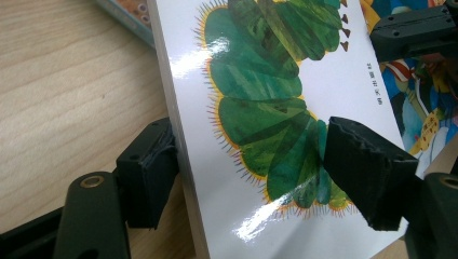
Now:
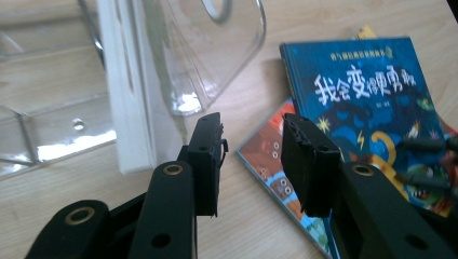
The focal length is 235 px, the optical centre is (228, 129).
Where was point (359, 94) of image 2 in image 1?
out of view
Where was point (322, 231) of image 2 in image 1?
hidden
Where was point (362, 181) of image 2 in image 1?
on the gripper
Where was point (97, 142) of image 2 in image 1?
out of view
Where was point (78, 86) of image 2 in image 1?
out of view
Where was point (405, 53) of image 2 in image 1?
out of view
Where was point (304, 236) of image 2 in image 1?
hidden
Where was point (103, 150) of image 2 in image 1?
out of view
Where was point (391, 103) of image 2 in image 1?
out of view
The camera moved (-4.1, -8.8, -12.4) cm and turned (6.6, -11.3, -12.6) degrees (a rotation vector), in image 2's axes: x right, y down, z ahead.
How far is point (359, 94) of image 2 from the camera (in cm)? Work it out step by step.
In image 1: out of view, so can't triangulate
Estimated depth ~ 28.5 cm
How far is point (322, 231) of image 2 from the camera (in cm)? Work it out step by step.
In image 1: hidden, so can't triangulate
Estimated depth ~ 24.5 cm
